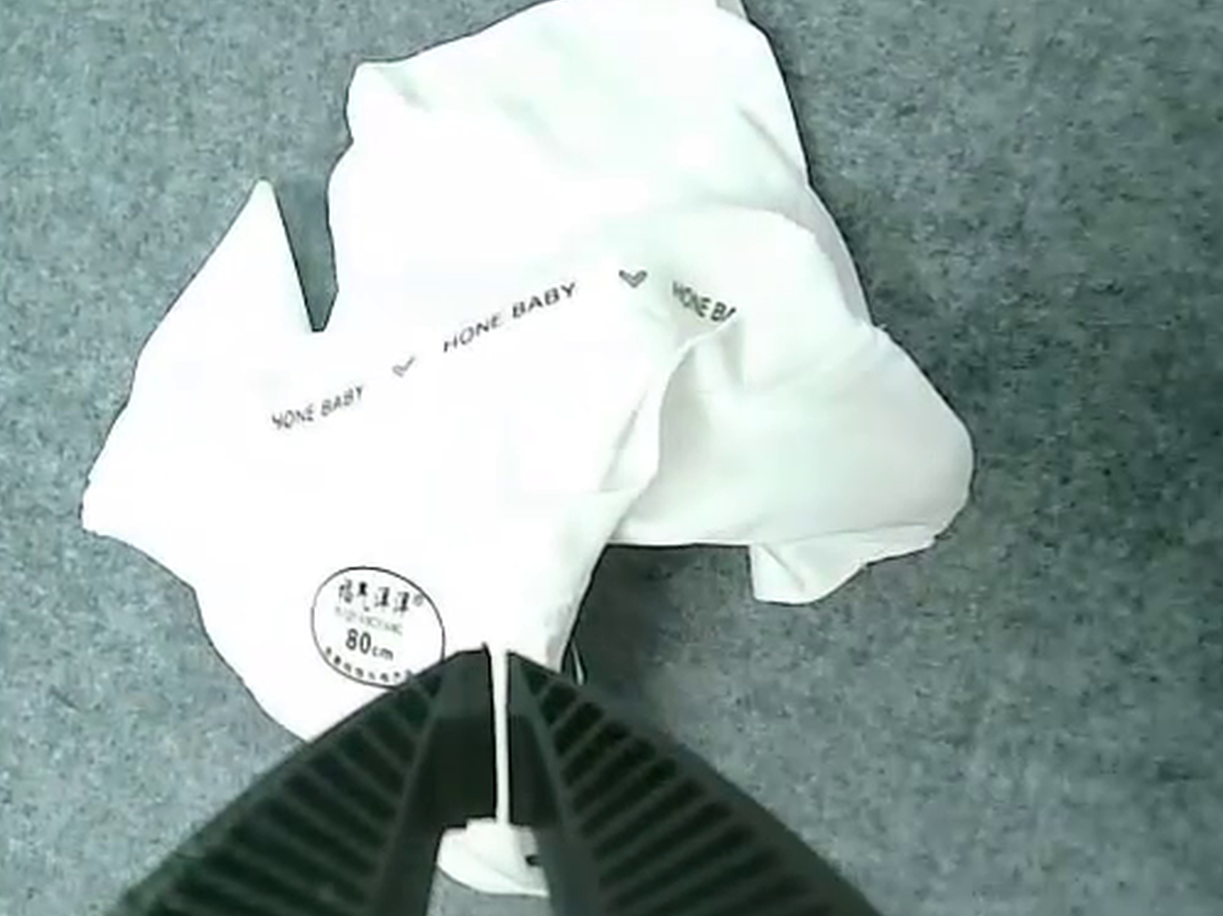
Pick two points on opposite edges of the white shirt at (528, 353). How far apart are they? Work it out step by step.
Physical size ≈ 18.1 cm
Edge pixels: (82, 513), (843, 241)
Apparent size = √((843 − 82)² + (513 − 241)²) = 808 px
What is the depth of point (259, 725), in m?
0.283
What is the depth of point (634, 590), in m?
0.265
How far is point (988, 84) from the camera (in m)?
0.253
